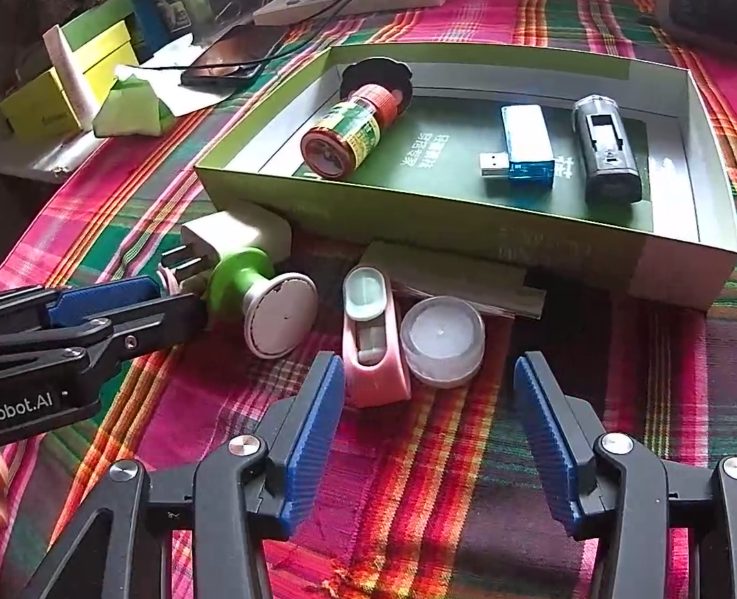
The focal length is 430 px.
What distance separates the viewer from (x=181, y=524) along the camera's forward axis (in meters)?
0.07

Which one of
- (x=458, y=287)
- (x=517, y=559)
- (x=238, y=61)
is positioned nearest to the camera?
(x=517, y=559)

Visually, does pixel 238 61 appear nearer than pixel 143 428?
No

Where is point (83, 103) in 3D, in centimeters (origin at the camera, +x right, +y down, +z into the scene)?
(-36.1, -22.3, 39.4)

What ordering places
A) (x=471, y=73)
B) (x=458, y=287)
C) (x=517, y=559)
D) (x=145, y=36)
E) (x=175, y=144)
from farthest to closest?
(x=145, y=36) > (x=175, y=144) > (x=471, y=73) > (x=458, y=287) > (x=517, y=559)

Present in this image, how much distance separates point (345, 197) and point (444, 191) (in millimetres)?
56

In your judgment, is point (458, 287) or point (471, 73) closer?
point (458, 287)

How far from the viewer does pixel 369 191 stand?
15.4 centimetres

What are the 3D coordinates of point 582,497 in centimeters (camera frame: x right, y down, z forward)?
(3.8, 3.8, 6.6)

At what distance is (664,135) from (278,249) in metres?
0.22

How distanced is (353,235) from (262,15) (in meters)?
0.46

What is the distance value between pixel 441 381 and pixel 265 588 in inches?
3.60

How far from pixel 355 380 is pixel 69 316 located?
0.454 ft

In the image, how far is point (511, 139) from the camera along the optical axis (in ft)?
0.61

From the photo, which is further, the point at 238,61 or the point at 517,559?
the point at 238,61

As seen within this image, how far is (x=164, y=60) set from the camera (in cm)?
34.1

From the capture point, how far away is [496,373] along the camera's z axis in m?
0.14

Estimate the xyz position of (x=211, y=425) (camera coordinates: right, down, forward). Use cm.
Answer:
(-6.2, 4.9, 15.3)

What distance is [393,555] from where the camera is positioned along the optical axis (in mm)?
113

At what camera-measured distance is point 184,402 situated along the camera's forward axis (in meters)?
0.16

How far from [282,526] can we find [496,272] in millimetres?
114

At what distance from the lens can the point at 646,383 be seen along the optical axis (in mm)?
121

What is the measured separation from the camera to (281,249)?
0.18 meters
